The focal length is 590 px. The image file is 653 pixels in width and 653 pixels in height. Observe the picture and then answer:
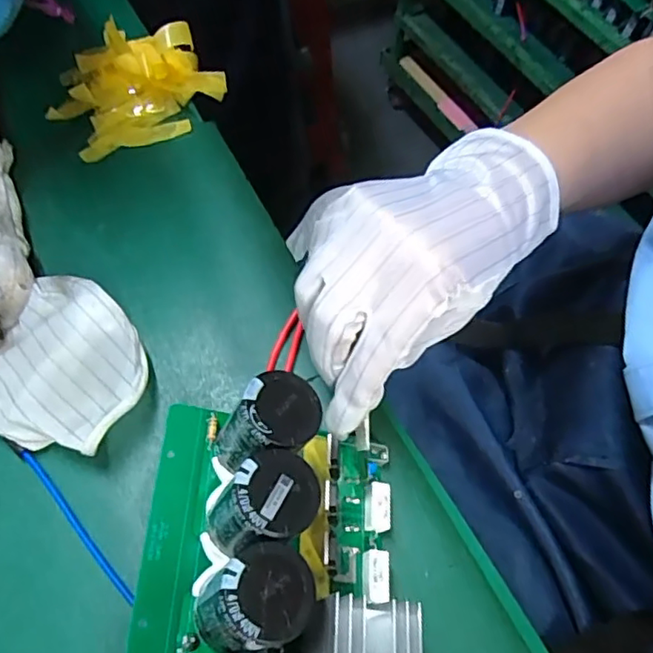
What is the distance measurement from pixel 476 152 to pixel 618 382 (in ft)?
0.579

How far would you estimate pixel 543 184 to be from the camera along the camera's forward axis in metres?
0.290

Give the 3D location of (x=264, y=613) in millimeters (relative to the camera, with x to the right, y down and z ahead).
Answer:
(-21, 99, 194)

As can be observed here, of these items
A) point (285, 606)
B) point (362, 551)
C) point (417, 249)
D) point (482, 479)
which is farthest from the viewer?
point (482, 479)

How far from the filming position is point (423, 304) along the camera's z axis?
0.248 metres

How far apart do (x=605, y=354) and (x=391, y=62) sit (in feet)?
3.691

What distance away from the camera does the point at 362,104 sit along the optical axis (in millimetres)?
1434

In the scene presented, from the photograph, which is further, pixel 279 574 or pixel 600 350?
pixel 600 350

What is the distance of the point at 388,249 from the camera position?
252 mm

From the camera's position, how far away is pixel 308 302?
0.268 m

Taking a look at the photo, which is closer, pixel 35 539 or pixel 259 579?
pixel 259 579

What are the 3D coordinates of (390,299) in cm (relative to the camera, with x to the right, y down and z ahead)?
(2.7, -1.1, 25.1)

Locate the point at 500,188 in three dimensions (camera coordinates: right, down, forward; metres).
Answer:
(0.080, -0.062, 0.278)

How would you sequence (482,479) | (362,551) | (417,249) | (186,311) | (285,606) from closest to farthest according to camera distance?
(285,606) → (417,249) → (362,551) → (186,311) → (482,479)

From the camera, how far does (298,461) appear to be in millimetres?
229

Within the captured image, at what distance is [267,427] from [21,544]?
0.154m

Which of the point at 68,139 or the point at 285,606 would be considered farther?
the point at 68,139

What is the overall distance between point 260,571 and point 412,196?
0.173m

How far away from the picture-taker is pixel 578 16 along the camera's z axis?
3.046ft

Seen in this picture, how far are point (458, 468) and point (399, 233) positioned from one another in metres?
0.210

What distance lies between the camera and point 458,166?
0.297 m

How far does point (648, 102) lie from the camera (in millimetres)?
348

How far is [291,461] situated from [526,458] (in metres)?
0.223
